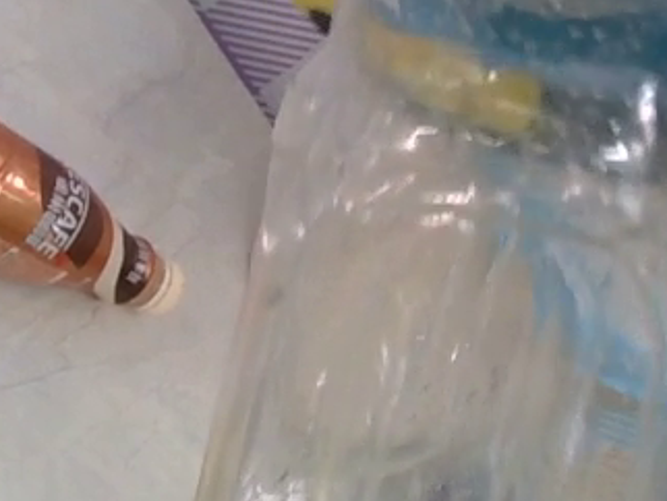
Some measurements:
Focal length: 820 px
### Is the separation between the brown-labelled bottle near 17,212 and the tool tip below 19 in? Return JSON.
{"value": true}

